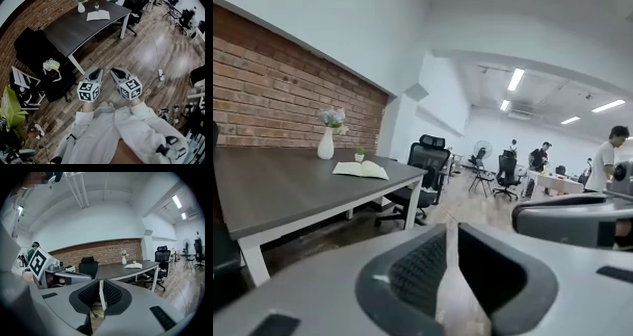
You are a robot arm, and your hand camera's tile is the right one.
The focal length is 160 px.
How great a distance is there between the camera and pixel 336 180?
683 millimetres

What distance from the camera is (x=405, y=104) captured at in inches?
71.85

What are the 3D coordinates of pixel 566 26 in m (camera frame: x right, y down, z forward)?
(1.640, -1.666, 0.910)

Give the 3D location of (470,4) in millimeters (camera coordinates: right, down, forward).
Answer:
(515, -2097, 1325)

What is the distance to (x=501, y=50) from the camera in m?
1.30

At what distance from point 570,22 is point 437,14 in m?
1.75

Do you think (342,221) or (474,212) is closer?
(342,221)

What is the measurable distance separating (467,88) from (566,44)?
3781 millimetres

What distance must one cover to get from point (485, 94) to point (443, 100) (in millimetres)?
2590

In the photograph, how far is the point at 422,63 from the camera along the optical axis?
1.56 metres

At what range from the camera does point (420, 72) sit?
158.3cm

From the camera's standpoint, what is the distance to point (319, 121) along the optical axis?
111.7cm

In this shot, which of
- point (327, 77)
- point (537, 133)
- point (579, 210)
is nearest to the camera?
point (579, 210)

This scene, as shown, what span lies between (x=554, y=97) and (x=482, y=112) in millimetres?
2378

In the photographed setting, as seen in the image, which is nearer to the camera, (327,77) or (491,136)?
(327,77)

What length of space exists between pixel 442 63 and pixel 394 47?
1492mm

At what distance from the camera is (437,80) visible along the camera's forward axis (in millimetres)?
2561

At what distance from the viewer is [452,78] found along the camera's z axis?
10.593 feet

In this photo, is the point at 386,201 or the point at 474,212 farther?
the point at 474,212

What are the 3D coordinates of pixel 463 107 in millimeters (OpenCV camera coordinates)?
(1325, -1998, 4801)

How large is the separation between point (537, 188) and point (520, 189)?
57.9 cm

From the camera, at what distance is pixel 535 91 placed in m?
3.38

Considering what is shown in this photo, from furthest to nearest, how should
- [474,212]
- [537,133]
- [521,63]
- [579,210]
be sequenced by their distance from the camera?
[537,133] → [474,212] → [521,63] → [579,210]
